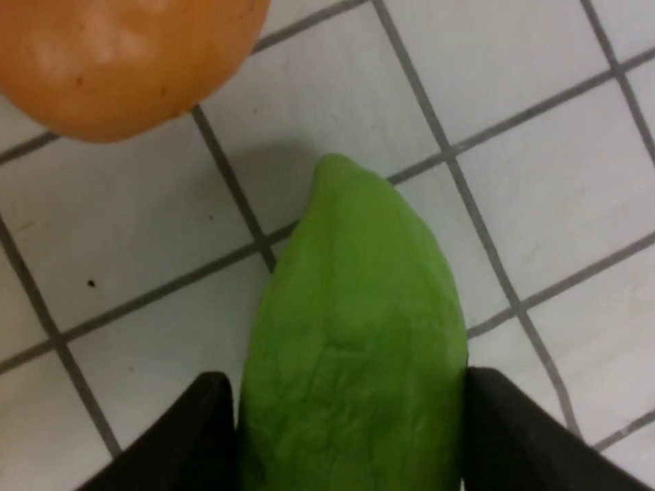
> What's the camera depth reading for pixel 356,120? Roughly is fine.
0.14 metres
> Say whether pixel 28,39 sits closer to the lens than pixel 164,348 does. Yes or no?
yes
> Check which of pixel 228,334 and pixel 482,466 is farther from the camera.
pixel 228,334
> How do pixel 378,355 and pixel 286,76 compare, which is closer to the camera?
pixel 378,355
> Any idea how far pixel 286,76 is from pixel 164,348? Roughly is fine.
0.07 metres
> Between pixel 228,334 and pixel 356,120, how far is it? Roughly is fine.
0.06 metres
